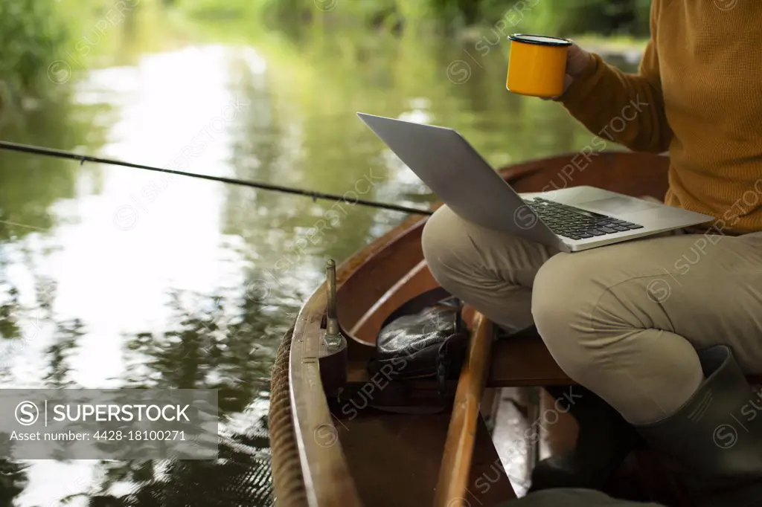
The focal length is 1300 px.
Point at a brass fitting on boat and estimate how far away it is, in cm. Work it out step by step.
Pixel: (331, 315)
Edge pixels: (330, 259), (334, 351)
Size in the image = √((334 − 330)² + (351 − 259)²) = 92 px
Actual size ≈ 11.8 cm
Depth = focal length × actual size / size in the image = 1300 × 11.8 / 92 = 166.7 cm
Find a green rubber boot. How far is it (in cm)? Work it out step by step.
Pixel: (589, 444)
Edge pixels: (566, 487), (605, 402)
Size in the image = √((605 − 566)² + (487 − 402)²) = 94 px
Actual size ≈ 12.5 cm
Depth = focal length × actual size / size in the image = 1300 × 12.5 / 94 = 172.9 cm
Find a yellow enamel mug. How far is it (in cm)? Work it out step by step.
Pixel: (537, 65)
Edge pixels: (530, 95), (544, 35)
Size in the image = √((544 − 530)² + (95 − 35)²) = 62 px
Actual size ≈ 8.1 cm
Depth = focal length × actual size / size in the image = 1300 × 8.1 / 62 = 169.8 cm
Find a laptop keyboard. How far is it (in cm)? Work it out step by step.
Pixel: (577, 221)
Edge pixels: (527, 204), (641, 227)
Size in the image = √((641 − 527)² + (227 − 204)²) = 116 px
Actual size ≈ 14.9 cm
Depth = focal length × actual size / size in the image = 1300 × 14.9 / 116 = 167.0 cm
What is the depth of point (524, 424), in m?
2.033
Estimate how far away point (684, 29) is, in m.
1.710
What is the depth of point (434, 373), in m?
1.714
